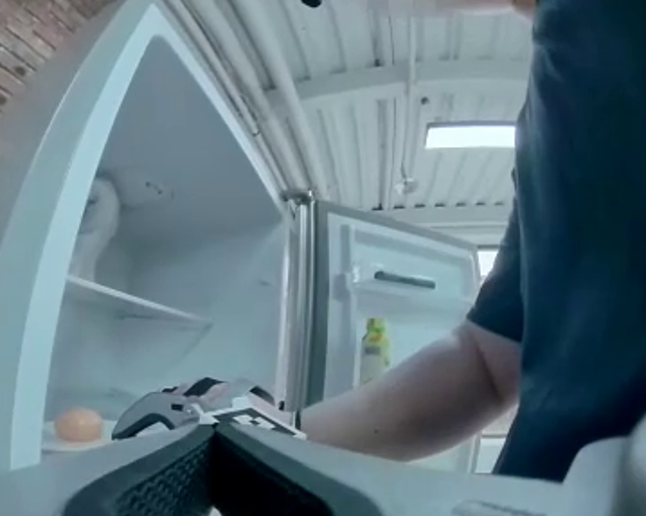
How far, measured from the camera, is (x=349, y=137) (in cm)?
254.1

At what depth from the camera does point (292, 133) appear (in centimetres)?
204.0

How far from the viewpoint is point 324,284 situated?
0.524m

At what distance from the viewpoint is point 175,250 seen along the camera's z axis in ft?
1.904

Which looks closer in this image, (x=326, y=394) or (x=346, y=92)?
(x=326, y=394)

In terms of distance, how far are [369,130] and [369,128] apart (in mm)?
20

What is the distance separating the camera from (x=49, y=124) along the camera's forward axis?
91 mm

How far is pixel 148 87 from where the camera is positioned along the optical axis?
0.782 ft

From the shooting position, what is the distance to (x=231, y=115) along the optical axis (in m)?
0.331

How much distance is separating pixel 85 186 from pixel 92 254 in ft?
1.050

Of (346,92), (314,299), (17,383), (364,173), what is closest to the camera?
(17,383)

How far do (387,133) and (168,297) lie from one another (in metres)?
2.493

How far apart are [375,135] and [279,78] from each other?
1.305 metres

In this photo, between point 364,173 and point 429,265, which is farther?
point 364,173

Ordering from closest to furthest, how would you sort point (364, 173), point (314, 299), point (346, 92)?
point (314, 299), point (346, 92), point (364, 173)

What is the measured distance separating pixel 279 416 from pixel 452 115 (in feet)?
9.018

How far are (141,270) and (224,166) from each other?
38.9cm

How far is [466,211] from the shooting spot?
3.613 metres

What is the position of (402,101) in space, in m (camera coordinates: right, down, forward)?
(0.682, -1.228, 2.150)

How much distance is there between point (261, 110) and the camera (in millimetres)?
1645

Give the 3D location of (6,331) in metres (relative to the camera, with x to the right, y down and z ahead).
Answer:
(-0.134, 0.029, 0.062)

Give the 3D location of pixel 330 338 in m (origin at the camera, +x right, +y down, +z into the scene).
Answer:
(0.017, 0.144, 0.488)
